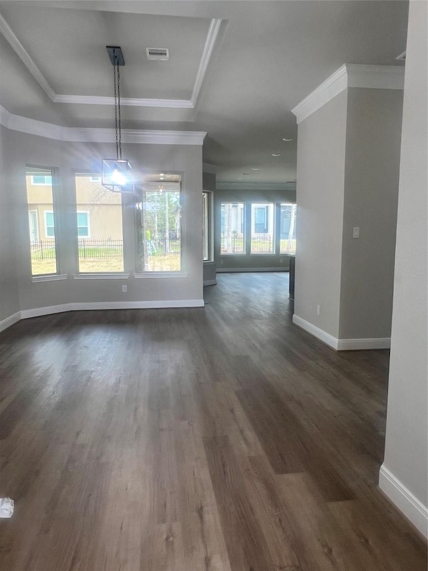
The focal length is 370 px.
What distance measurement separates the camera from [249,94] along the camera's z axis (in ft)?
13.8

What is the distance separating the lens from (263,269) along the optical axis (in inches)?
486

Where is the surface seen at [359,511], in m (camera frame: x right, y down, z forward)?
(0.67, 1.04, 1.68)

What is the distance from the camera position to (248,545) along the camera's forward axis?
1.50m

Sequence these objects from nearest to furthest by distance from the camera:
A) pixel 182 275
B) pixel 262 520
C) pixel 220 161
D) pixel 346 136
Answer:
pixel 262 520 → pixel 346 136 → pixel 182 275 → pixel 220 161

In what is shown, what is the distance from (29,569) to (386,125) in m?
4.42

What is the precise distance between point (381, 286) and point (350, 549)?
303 cm

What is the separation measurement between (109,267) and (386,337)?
4.39 m

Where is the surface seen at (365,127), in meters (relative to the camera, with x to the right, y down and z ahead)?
(1.56, -1.62, 3.76)

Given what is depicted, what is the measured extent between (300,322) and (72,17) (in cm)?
411

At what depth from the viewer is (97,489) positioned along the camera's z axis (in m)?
1.84

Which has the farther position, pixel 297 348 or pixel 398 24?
pixel 297 348

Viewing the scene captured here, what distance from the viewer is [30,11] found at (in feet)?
9.44

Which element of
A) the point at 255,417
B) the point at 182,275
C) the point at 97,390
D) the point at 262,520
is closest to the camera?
the point at 262,520

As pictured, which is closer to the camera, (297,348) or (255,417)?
(255,417)

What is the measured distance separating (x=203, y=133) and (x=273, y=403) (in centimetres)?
460

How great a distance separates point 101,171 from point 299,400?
4.88m

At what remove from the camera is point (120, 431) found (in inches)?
93.9

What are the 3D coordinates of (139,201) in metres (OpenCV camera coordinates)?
(-1.28, -1.43, 6.25)

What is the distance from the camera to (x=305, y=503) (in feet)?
5.70

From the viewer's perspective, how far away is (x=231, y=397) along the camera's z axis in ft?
9.46

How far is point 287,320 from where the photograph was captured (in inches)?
212
